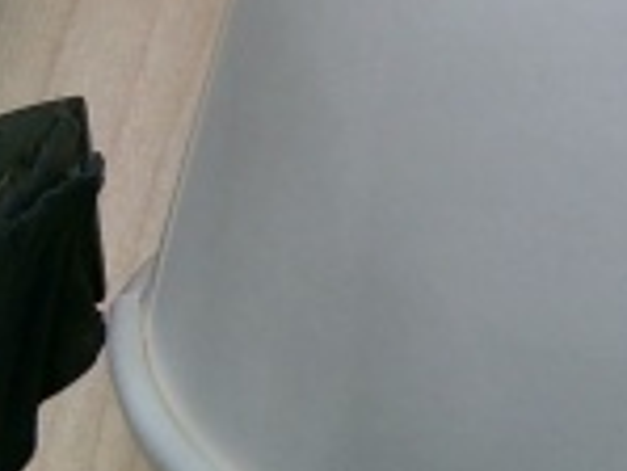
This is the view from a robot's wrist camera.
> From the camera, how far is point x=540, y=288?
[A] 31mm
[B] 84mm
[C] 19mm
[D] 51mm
D
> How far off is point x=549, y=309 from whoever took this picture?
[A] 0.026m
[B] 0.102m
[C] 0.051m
C
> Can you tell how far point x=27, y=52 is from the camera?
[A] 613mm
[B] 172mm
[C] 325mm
B
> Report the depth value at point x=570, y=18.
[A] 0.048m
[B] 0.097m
A
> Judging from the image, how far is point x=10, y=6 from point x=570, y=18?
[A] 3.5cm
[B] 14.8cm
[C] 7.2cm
B
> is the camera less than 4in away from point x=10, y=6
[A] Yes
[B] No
B
